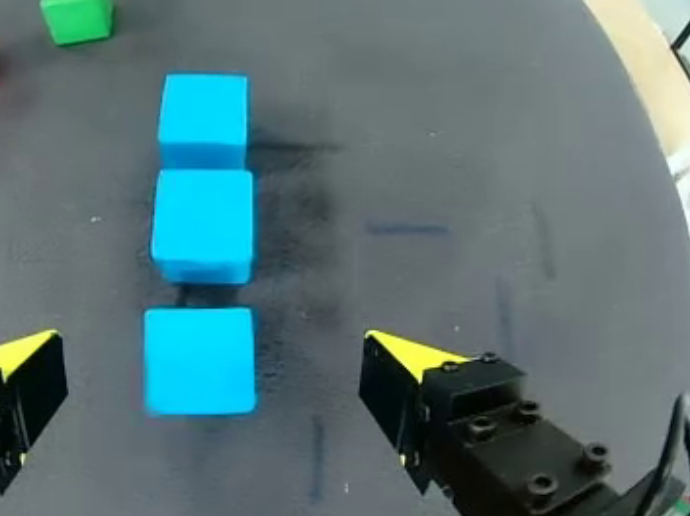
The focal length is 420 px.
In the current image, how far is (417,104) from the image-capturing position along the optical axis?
7.53 inches

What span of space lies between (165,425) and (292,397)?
4.4 cm

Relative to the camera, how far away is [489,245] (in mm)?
177

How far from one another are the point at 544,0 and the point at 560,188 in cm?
19.3

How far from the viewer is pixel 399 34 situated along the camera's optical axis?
20.6cm

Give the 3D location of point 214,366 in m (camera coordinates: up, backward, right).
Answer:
(-0.030, -0.106, -0.034)

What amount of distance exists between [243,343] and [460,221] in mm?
109

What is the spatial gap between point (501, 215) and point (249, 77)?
0.134 meters

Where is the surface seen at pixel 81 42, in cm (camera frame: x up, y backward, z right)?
(10.9, -15.6, -13.0)

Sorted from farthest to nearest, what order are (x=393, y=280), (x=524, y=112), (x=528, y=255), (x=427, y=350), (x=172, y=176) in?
(x=524, y=112) > (x=528, y=255) > (x=393, y=280) > (x=172, y=176) > (x=427, y=350)

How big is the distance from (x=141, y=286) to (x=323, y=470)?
3.67 inches

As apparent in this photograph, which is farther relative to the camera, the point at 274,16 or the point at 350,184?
the point at 274,16

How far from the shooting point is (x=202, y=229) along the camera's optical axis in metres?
0.117

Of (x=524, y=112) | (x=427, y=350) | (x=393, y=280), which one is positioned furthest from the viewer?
(x=524, y=112)

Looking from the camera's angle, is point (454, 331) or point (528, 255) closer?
point (454, 331)

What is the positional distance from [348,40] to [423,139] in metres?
0.067

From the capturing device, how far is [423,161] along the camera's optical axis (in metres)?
0.181

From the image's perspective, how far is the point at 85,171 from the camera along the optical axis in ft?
0.458

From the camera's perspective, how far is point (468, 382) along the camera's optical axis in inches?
3.00

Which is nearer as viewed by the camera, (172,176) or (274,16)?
(172,176)

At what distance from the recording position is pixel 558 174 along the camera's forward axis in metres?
0.203

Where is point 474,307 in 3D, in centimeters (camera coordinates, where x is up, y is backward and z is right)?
(-2.2, -16.6, 5.4)

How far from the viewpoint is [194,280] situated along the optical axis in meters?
0.134
